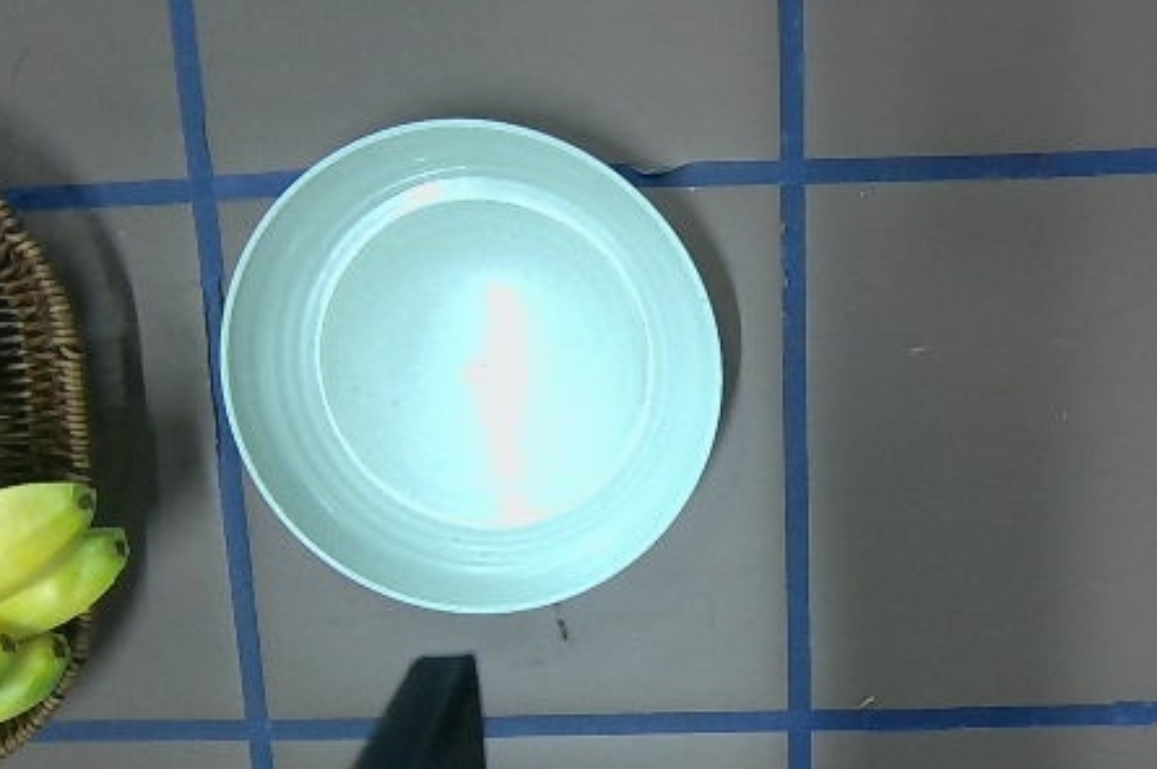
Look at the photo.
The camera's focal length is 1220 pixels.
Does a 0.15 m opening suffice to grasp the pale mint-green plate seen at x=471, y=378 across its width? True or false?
false
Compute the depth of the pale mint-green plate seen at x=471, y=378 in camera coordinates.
around 0.496 m
